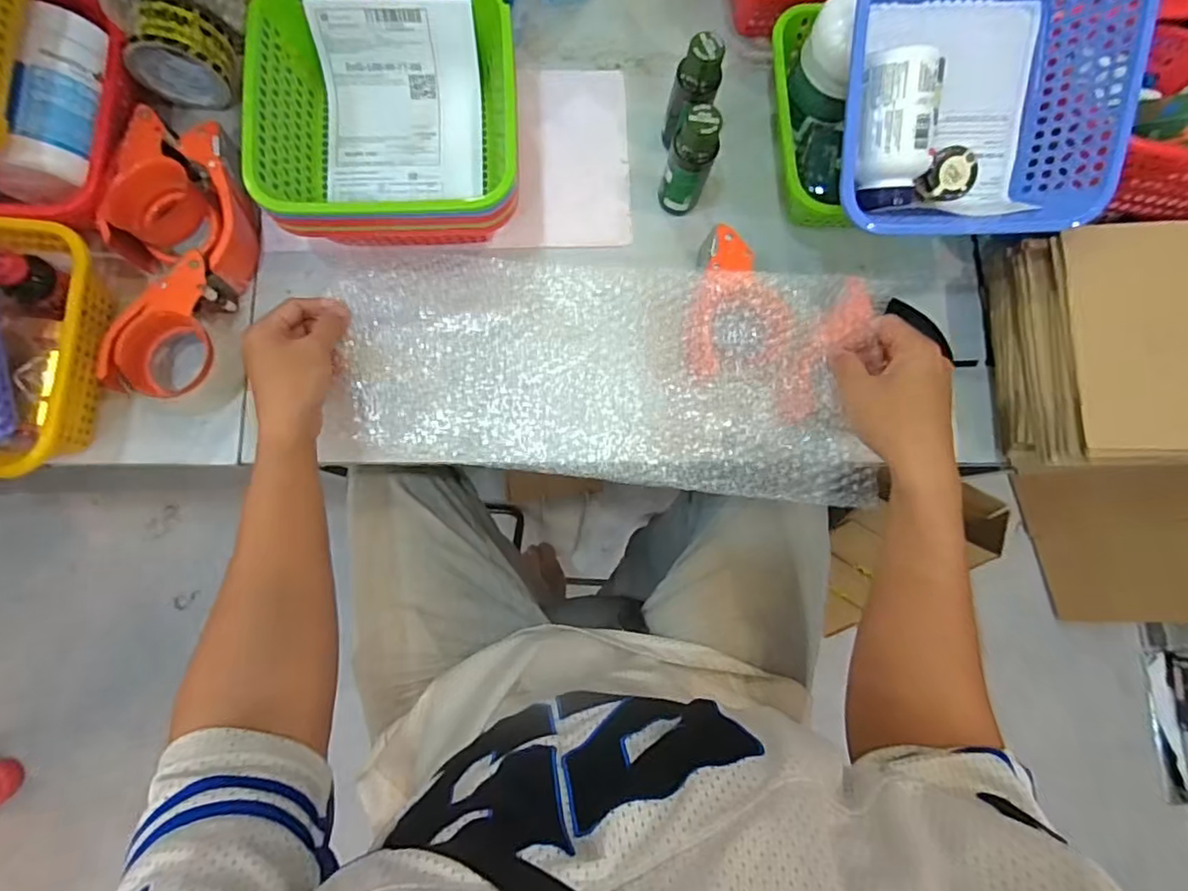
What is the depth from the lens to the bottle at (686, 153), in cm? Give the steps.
Edges: (712, 105), (667, 212)
Real size across the line of sight: about 11.1 cm
Size in pixels = sqrt((712 - 667)^2 + (212 - 105)^2) = 116 px
Focal length: about 590 px
Depth = focal length * real size / size in pixels = 590 * 11.1 / 116 = 56.5 cm
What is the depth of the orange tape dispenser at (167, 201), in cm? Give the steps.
Edges: (97, 206), (260, 249)
Real size across the line of sight: about 16.2 cm
Size in pixels = sqrt((260 - 97)^2 + (249 - 206)^2) = 169 px
Depth = focal length * real size / size in pixels = 590 * 16.2 / 169 = 56.6 cm
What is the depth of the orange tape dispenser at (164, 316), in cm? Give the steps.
Edges: (182, 256), (181, 397)
Real size across the line of sight: about 13.2 cm
Size in pixels = sqrt((182 - 181)^2 + (397 - 256)^2) = 141 px
Depth = focal length * real size / size in pixels = 590 * 13.2 / 141 = 55.2 cm
